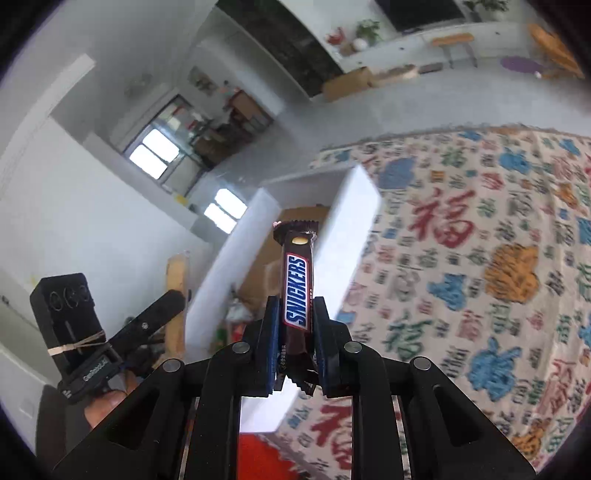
Which is at a greater distance from the camera, the spot at pixel (419, 361) or the spot at pixel (311, 51)? Tell me briefly.
=> The spot at pixel (311, 51) is the farther one.
What's the z-distance of the spot at pixel (217, 54) from the camera? In feet, please. Roughly is fine. Tell me briefly.
=> It's 9 ft away.
Which has the lower depth value, the spot at pixel (431, 308) or the spot at pixel (192, 154)? Tell me briefly.
=> It looks like the spot at pixel (431, 308) is nearer.
distance camera the spot at pixel (216, 202)
In feet, please. Roughly is fine. Tell me briefly.
=> Around 10 ft.
